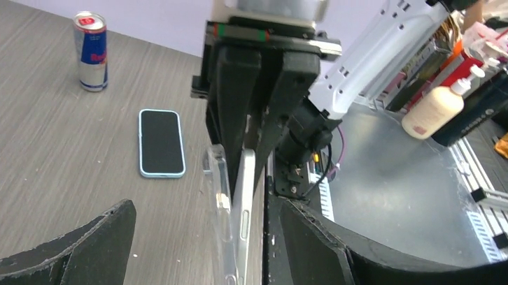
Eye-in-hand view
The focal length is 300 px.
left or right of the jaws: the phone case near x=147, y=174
Left.

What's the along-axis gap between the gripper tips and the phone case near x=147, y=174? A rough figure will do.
23 cm forward.

